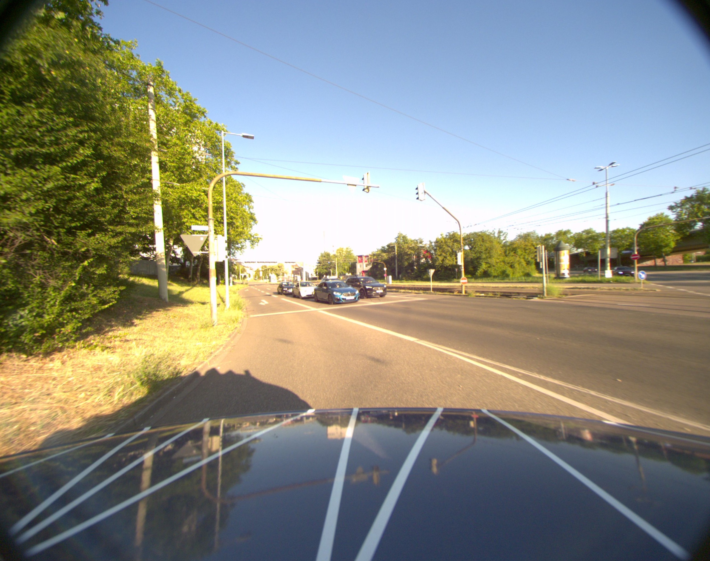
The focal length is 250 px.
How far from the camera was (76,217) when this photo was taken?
162 inches

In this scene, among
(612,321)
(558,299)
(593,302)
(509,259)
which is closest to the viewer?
(612,321)

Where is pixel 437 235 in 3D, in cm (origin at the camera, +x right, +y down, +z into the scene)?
(1950, -1141, 6008)

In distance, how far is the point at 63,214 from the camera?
3914 mm

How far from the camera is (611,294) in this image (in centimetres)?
1641

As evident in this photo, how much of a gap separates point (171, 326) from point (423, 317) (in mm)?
8954

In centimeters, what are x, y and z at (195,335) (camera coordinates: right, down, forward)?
(-480, 155, 745)

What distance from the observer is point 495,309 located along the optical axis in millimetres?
11245

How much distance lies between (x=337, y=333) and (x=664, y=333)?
8359 millimetres

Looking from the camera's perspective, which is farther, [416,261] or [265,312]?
[416,261]

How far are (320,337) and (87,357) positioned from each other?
4733mm

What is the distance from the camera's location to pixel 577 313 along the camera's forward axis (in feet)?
31.4

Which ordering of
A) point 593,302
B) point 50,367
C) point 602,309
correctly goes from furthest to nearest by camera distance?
point 593,302, point 602,309, point 50,367

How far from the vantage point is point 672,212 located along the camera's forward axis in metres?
50.9

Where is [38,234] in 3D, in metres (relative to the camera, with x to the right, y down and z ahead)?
(-4.89, -0.74, 3.84)

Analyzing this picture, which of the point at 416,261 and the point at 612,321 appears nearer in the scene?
the point at 612,321

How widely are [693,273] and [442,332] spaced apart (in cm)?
6154

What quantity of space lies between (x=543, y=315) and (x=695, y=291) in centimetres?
1663

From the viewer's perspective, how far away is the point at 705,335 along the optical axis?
5884 millimetres

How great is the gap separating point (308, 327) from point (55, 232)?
6.20 metres

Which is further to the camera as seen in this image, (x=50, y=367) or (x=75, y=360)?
(x=75, y=360)

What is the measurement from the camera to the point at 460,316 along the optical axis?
32.2 ft

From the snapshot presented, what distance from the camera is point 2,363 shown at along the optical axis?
3649mm
